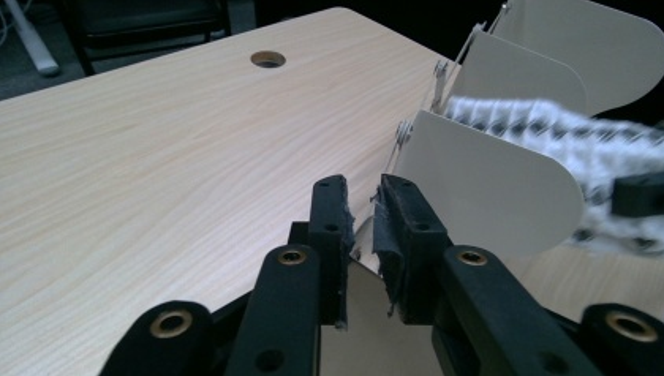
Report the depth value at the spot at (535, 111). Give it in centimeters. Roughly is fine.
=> 20 cm.
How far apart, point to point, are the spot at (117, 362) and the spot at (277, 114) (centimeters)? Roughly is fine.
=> Straight line: 38 cm.
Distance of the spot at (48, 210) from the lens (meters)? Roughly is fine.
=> 0.28 m from the camera.
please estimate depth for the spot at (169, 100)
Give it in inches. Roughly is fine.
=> Depth: 16 in.
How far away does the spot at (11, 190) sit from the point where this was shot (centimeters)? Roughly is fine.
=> It's 29 cm away.
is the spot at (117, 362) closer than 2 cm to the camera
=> no
